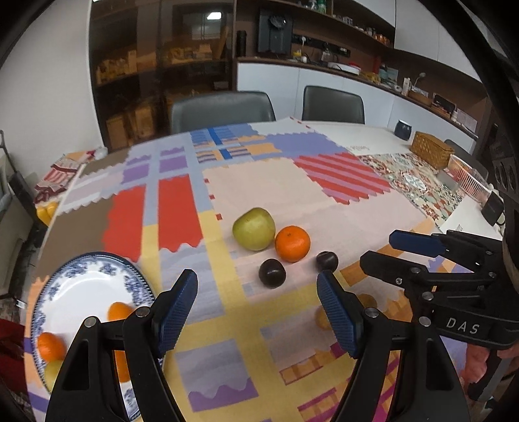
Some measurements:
Q1. Which way should the camera pan to bring the blue-and-white plate at 94,280 to the centre of the view, right or left?
A1. Left

Q2. Looking at a transparency of this image from its reverse side, is the blue-and-white plate at 94,280 to the right or left?
A2. Right

